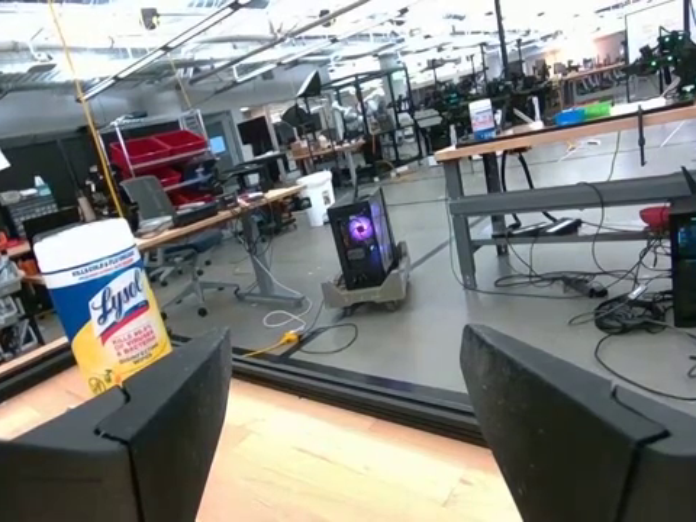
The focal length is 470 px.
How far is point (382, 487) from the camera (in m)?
0.334
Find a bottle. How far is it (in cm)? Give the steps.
Position in the image: (105, 308)
Endpoints: (59, 320), (148, 284)
Size in the image = sqrt((148 - 59)**2 + (320 - 284)**2) = 96 px
Actual size ~ 10.2 cm
Depth = focal length * actual size / size in the image = 470 * 10.2 / 96 = 49.9 cm
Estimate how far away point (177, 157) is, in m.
4.779
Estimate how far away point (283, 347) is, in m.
2.500
